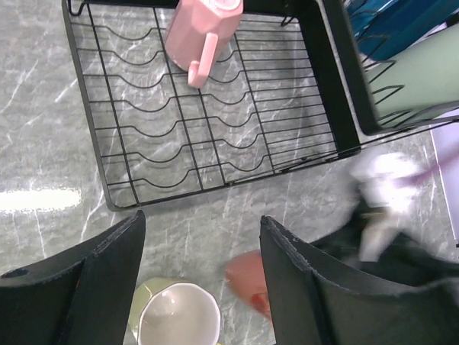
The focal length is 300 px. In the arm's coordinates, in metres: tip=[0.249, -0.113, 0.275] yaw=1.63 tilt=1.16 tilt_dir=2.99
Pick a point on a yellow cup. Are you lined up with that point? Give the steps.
Yellow cup: pixel (174, 314)
Spot straight below the gripper: (123, 240)
Offset right in the picture ≈ 0.059 m
Offset up in the picture ≈ -0.086 m
Picture right, in the arm's axes = (cos(yaw), sin(yaw)) = (cos(1.63), sin(1.63)) = (-0.059, 0.998)
Picture up, in the arm's axes = (-sin(yaw), cos(yaw)) = (-0.998, -0.059)
Move = offset right × picture right + offset up × picture up = 0.059 × (-0.059, 0.998) + (-0.086) × (-0.998, -0.059) = (0.082, 0.064) m
Goal = tip + move = (0.249, -0.113) + (0.082, 0.064) = (0.331, -0.049) m
Length of the move = √(0.082² + 0.064²) = 0.104 m
Lined up (within 0.02 m)? 0.104 ≥ 0.02, so no
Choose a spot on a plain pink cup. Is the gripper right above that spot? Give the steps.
Plain pink cup: pixel (202, 28)
Spot straight below the gripper: (123, 240)
Offset right in the picture ≈ 0.054 m
Offset up in the picture ≈ 0.244 m
Picture right, in the arm's axes = (cos(yaw), sin(yaw)) = (cos(1.63), sin(1.63)) = (-0.059, 0.998)
Picture up, in the arm's axes = (-sin(yaw), cos(yaw)) = (-0.998, -0.059)
Move = offset right × picture right + offset up × picture up = 0.054 × (-0.059, 0.998) + 0.244 × (-0.998, -0.059) = (-0.247, 0.039) m
Goal = tip + move = (0.249, -0.113) + (-0.247, 0.039) = (0.002, -0.074) m
Length of the move = √((-0.247)² + 0.039²) = 0.250 m
Lined up (within 0.02 m)? 0.250 ≥ 0.02, so no
